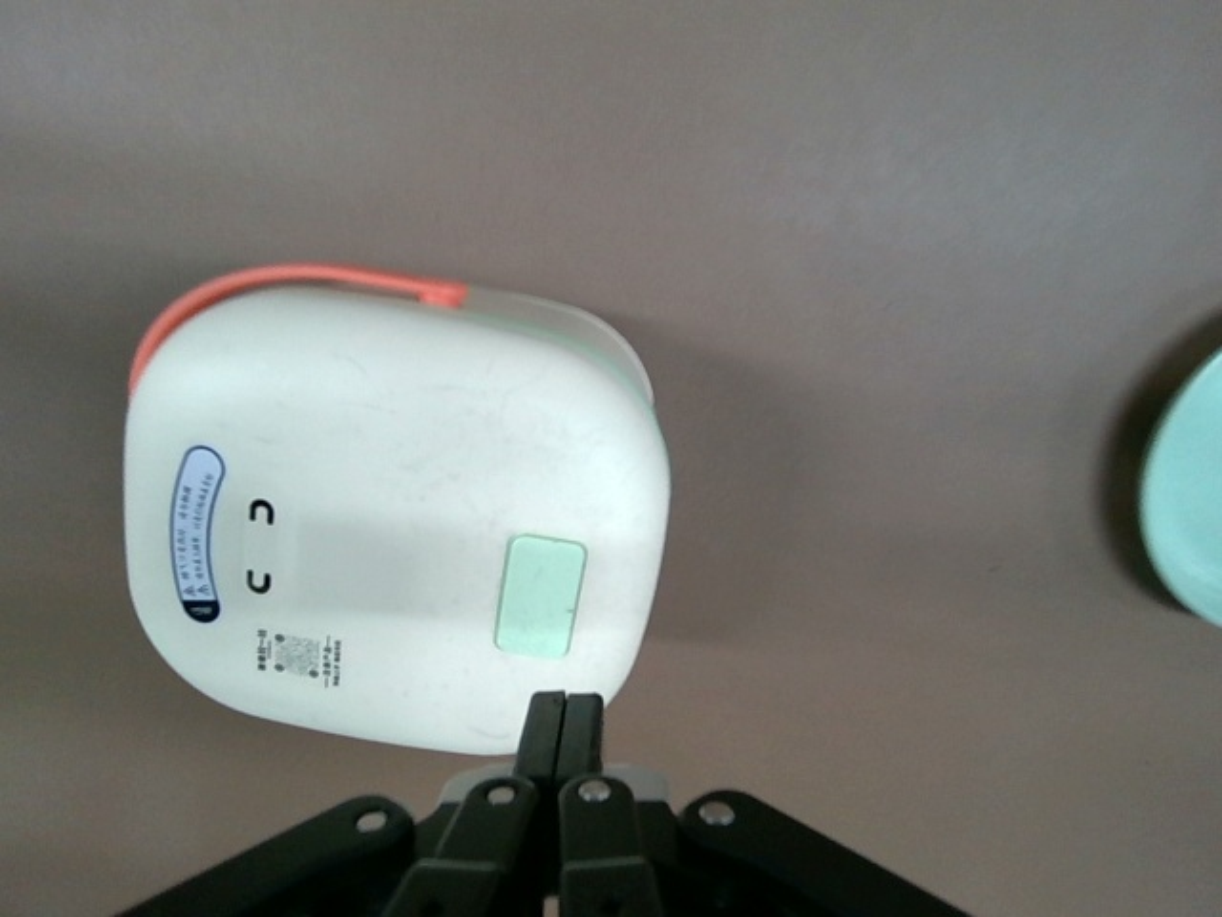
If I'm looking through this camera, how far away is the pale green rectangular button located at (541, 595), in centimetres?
around 24.7 cm
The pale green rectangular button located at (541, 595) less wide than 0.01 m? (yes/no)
no
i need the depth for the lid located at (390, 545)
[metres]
around 0.241 m
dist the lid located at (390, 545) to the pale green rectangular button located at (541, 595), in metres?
around 0.052 m
